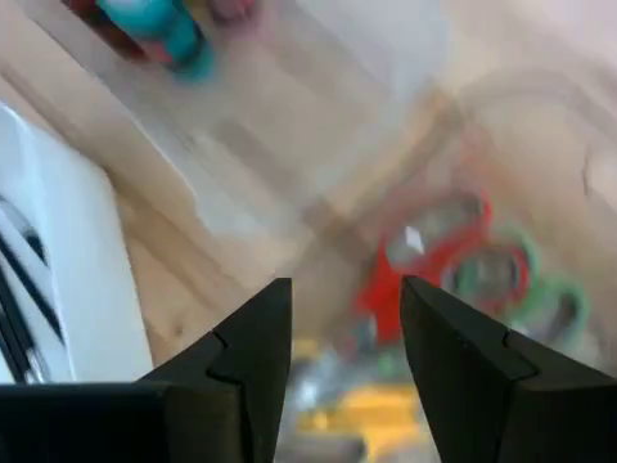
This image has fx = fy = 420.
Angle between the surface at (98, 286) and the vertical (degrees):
8 deg
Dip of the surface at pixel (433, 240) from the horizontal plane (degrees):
1 deg
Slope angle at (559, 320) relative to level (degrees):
1 deg
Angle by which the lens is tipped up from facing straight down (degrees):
8 deg
